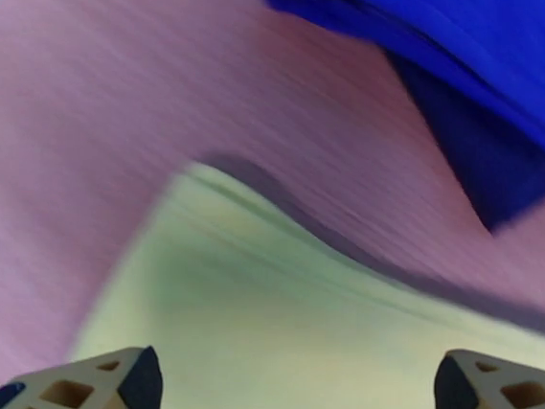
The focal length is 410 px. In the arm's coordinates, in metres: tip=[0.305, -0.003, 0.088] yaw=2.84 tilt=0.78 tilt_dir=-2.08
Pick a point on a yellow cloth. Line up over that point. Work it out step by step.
Yellow cloth: at (300, 360)
Where the gripper would land: (267, 338)
Offset right in the picture ≈ 0.015 m
Offset up in the picture ≈ -0.011 m
Picture right, in the arm's axes = (cos(yaw), sin(yaw)) = (cos(2.84), sin(2.84)) = (-0.955, 0.297)
Picture up, in the arm's axes = (-sin(yaw), cos(yaw)) = (-0.297, -0.955)
Move = offset right * picture right + offset up * picture up = 0.015 * (-0.955, 0.297) + (-0.011) * (-0.297, -0.955) = (-0.011, 0.015) m
Goal = tip + move = (0.305, -0.003) + (-0.011, 0.015) = (0.294, 0.012) m
Distance to move = sqrt((-0.011)^2 + 0.015^2) = 0.019 m
Already lined up (within 0.02 m)? 0.019 < 0.02, so yes
